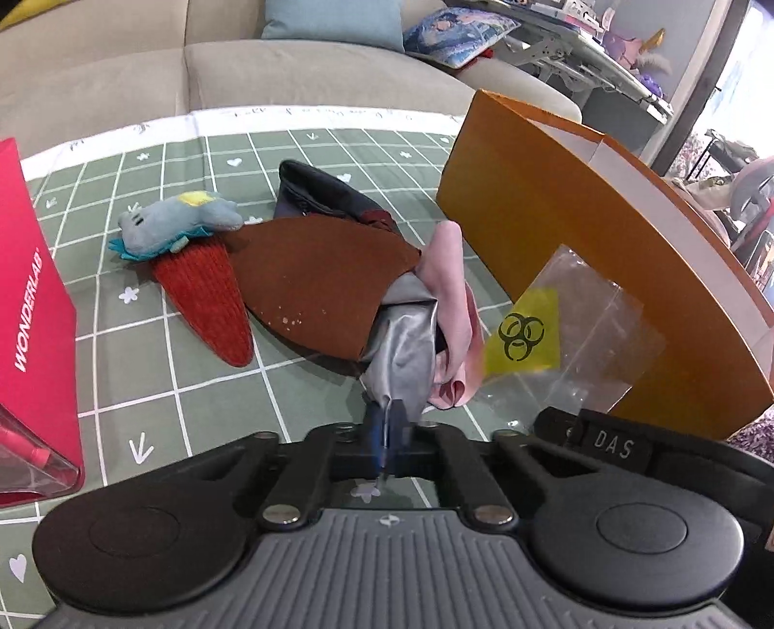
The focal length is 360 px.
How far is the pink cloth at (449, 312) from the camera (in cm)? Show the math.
Real size ≈ 9.7 cm
Opposite edges: (440, 222), (459, 405)
Apparent size = √((459 - 440)² + (405 - 222)²) = 184 px
Distance from the camera = focal length · real size / apparent size = 360 · 9.7 / 184 = 19.0 cm
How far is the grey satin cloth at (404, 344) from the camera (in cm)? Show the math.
Real size ≈ 3.3 cm
Opposite edges: (370, 333), (435, 355)
Apparent size = √((435 - 370)² + (355 - 333)²) = 69 px
Distance from the camera = focal length · real size / apparent size = 360 · 3.3 / 69 = 17.2 cm
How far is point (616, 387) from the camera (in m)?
0.164
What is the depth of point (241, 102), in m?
0.419
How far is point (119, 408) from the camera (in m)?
0.142
